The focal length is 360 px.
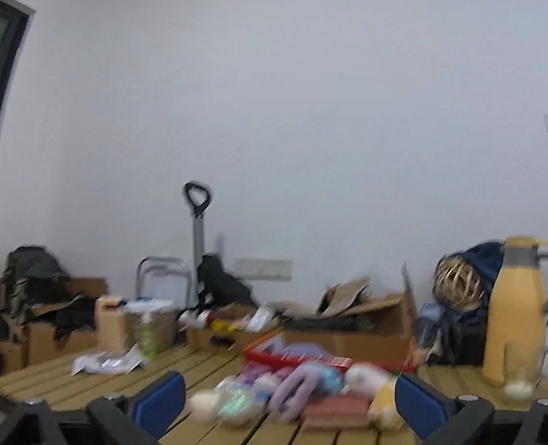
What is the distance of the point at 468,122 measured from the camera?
4.316 feet

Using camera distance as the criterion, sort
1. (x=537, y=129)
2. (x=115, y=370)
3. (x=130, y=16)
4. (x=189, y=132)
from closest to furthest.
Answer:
(x=115, y=370)
(x=537, y=129)
(x=189, y=132)
(x=130, y=16)

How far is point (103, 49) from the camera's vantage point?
6.222 ft

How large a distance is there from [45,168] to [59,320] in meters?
1.28

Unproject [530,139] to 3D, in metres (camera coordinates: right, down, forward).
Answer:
(1.058, -0.408, 1.230)

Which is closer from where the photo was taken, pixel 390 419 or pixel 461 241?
pixel 390 419

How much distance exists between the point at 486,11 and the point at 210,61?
1.37 meters

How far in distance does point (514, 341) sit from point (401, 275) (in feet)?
2.48

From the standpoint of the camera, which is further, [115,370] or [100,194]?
[100,194]

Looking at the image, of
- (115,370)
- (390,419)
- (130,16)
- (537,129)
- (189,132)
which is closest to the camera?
(390,419)

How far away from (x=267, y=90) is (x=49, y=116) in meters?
1.44

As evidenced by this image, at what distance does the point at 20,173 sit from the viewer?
1.74m

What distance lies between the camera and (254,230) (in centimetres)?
152.0

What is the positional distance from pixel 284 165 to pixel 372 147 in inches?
14.56

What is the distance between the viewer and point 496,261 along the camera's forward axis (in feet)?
3.52

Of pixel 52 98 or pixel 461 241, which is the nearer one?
pixel 461 241

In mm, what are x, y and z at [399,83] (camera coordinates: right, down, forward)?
(517, -614, 1412)

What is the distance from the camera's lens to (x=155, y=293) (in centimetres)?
162.0

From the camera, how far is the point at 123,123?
5.841 feet

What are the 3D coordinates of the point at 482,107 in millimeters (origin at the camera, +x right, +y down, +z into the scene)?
(857, -526, 1302)

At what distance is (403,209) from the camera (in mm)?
1356

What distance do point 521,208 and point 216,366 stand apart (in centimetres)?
127.3

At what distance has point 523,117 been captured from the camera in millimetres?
1246
